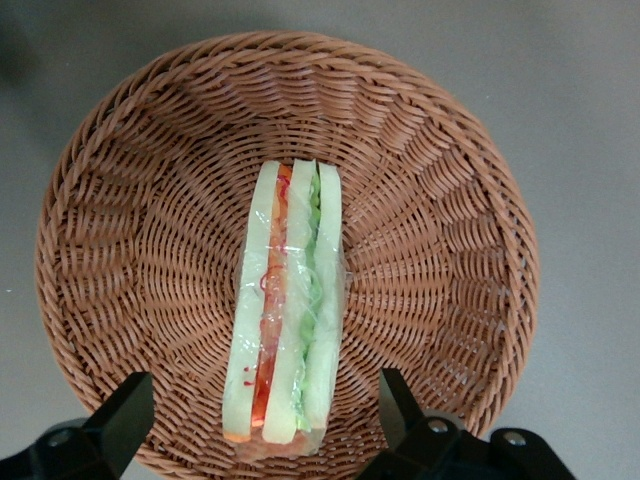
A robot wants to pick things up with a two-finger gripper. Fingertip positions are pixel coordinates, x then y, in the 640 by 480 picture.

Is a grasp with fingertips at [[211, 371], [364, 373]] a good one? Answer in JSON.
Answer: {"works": true}

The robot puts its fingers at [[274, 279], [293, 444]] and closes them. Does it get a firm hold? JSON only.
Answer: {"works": false, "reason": "slips"}

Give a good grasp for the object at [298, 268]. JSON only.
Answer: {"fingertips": [[209, 353], [360, 377]]}

